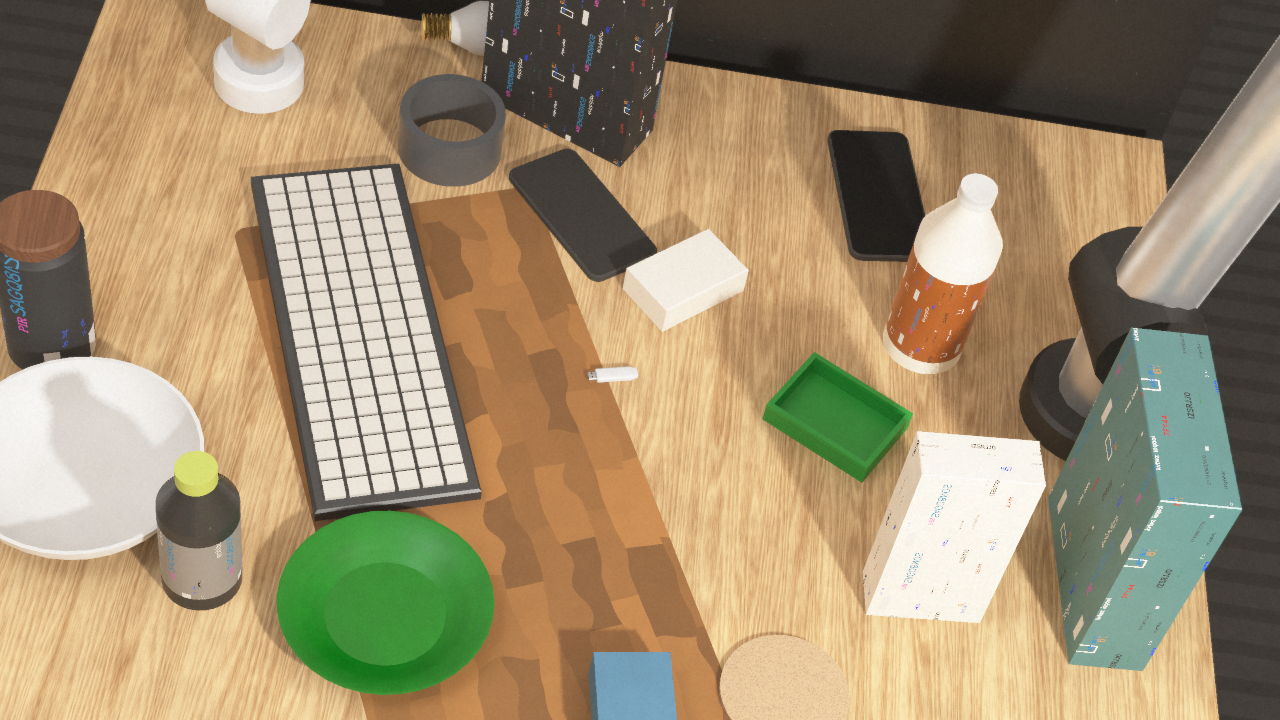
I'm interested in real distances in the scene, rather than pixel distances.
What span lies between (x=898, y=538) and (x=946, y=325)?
0.26 m

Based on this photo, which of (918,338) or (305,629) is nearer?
(305,629)

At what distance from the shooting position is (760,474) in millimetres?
1683

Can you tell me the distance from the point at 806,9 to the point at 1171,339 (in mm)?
578

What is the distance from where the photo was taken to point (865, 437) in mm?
1717

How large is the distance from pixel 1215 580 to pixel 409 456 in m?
1.41

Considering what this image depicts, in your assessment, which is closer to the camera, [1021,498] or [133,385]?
[1021,498]

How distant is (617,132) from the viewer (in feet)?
6.07

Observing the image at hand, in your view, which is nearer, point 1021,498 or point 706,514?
point 1021,498

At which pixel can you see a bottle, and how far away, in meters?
[945,280], 1.683 meters

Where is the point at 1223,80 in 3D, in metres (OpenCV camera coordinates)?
(0.925, -0.443, 3.297)

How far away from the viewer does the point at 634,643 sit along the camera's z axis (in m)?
1.57

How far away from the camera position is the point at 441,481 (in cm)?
161.6

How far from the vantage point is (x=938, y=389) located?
176.4 cm

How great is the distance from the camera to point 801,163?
191.5cm

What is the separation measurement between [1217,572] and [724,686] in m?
1.32

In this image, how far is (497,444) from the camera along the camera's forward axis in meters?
1.67

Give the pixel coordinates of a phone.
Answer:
[582, 214]

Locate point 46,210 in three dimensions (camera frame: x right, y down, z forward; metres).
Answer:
(-0.445, -0.112, 1.561)
